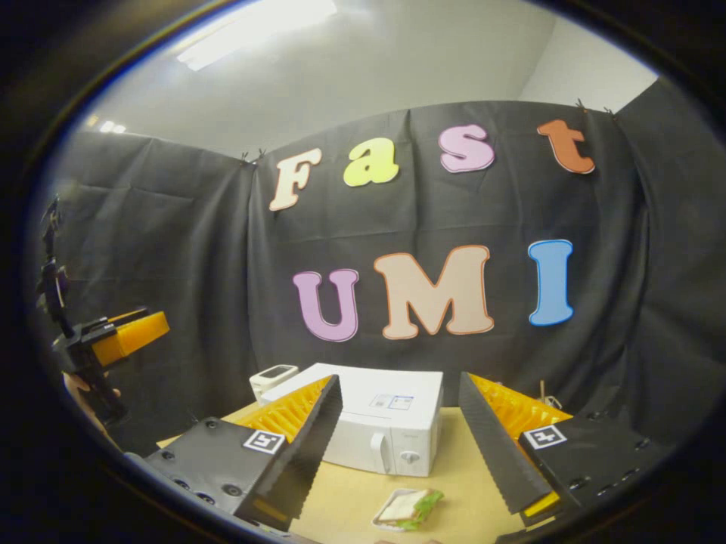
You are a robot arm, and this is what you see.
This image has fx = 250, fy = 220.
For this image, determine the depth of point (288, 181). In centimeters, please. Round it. 102 cm.
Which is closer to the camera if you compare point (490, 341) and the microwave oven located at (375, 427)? The microwave oven located at (375, 427).
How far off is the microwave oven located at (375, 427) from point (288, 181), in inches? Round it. 43 in.
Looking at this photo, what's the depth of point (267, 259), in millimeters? 1032 mm.
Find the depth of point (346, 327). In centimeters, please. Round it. 86 cm.
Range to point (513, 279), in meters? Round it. 0.64 m.
